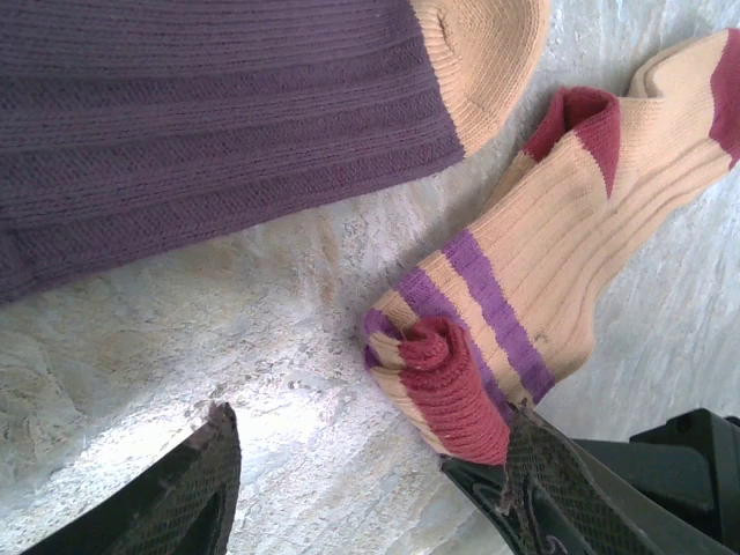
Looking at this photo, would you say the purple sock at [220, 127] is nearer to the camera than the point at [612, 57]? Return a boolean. true
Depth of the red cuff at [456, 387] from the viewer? 13.2 centimetres
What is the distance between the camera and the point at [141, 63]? 8.9 centimetres
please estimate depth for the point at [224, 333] 12.0 centimetres
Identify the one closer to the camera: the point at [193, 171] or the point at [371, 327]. the point at [193, 171]
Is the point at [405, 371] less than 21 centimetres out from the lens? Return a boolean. true
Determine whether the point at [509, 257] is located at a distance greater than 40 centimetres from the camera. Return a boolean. false
